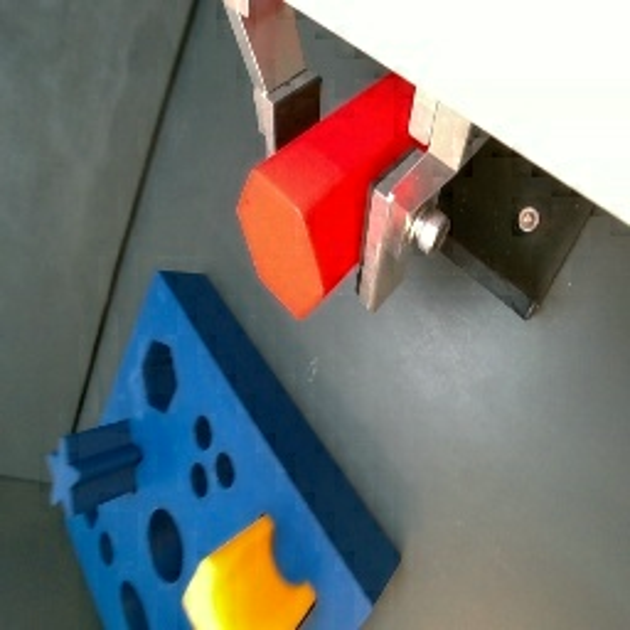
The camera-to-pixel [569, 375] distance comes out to 20cm.
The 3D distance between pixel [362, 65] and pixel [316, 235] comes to 18cm.
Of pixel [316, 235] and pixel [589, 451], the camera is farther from pixel [589, 451].
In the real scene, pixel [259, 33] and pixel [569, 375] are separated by 19cm, point to point.
